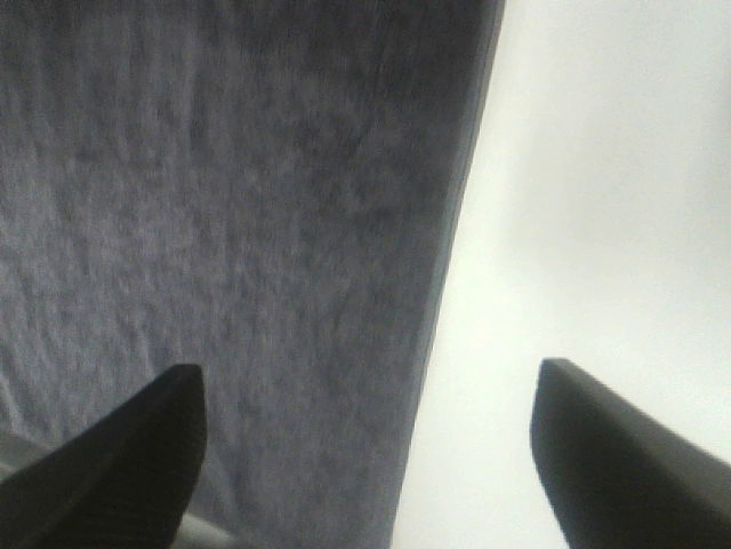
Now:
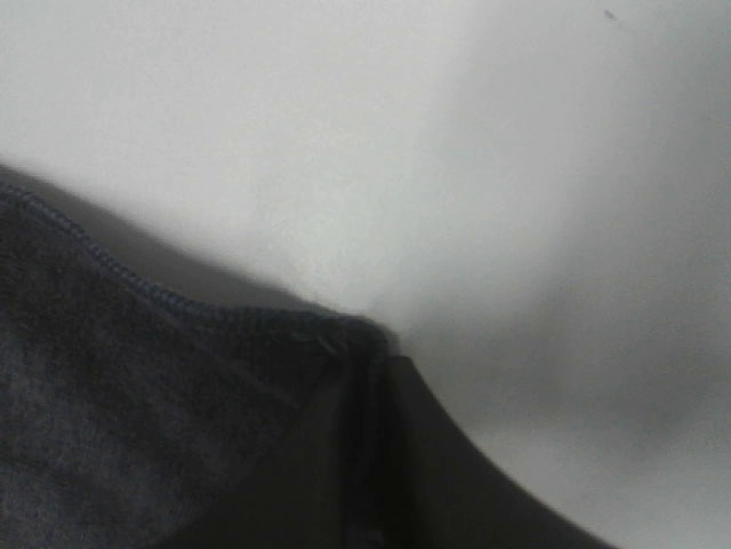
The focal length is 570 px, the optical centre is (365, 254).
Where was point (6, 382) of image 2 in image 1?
out of view
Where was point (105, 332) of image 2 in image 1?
out of view
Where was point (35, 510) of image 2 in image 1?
out of view
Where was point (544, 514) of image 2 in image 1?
on the gripper
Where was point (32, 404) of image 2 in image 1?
out of view
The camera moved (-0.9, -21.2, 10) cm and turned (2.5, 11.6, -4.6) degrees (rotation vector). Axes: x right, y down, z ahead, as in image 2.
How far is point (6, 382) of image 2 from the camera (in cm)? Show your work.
Match in image 1: out of view, so can't triangulate
Depth ≈ 13.6 cm
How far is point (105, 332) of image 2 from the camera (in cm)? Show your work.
Match in image 1: out of view, so can't triangulate
Depth ≈ 13.3 cm
